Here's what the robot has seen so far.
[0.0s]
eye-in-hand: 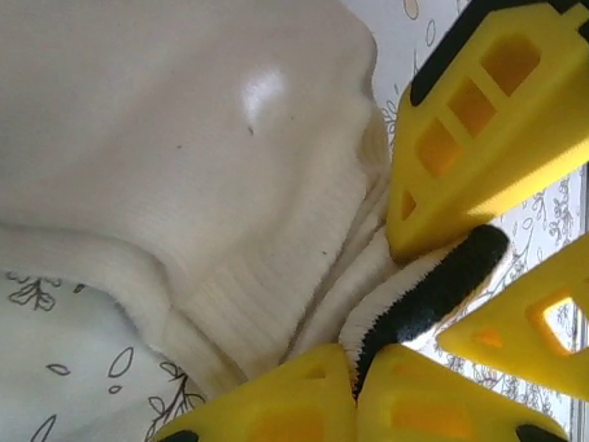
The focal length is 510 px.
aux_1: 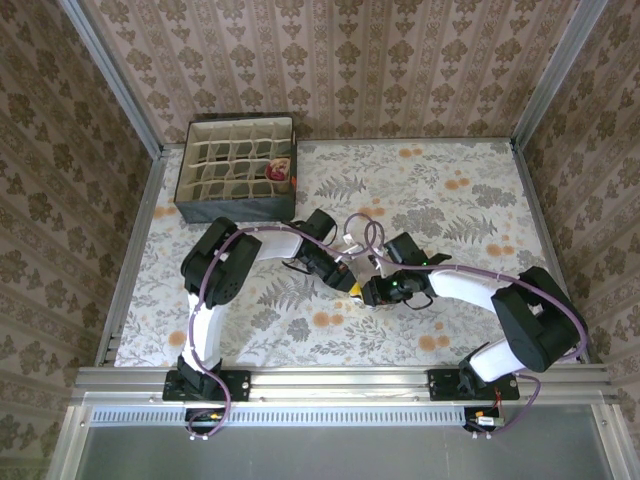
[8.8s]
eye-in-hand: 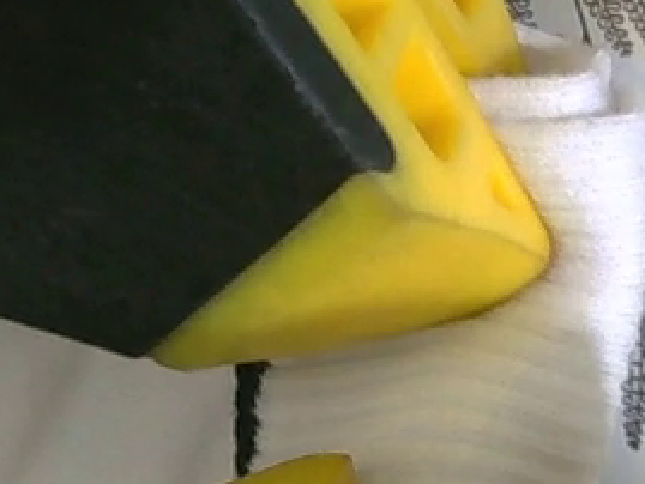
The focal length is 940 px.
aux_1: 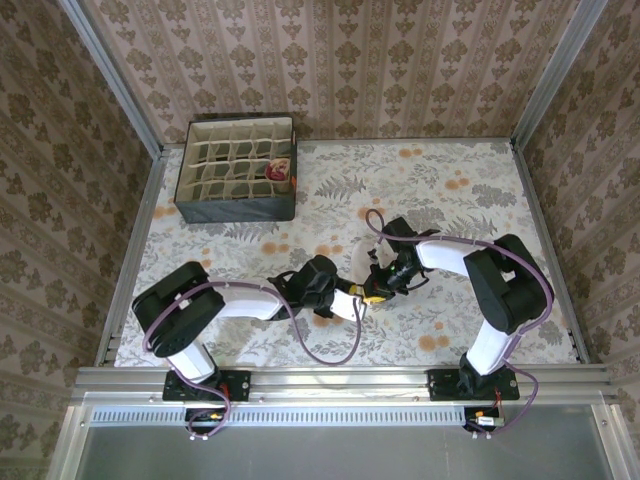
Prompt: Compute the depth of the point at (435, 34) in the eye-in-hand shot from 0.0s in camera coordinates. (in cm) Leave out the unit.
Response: 16.5

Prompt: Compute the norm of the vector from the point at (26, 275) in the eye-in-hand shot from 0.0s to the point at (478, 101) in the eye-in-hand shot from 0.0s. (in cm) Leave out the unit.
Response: 8.6

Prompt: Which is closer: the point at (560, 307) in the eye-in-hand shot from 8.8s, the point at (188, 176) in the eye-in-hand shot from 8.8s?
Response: point at (188, 176) in the eye-in-hand shot from 8.8s

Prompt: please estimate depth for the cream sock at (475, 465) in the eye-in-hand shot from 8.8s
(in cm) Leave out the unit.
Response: 9.6

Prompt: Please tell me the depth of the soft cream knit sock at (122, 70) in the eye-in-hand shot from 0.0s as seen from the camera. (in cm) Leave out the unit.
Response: 9.1

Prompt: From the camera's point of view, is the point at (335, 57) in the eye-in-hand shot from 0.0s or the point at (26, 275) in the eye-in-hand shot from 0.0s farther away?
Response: point at (335, 57) in the eye-in-hand shot from 0.0s

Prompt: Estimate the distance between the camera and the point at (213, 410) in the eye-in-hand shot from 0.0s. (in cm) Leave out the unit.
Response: 7.3

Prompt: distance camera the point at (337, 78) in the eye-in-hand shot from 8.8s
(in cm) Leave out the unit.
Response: 6.9

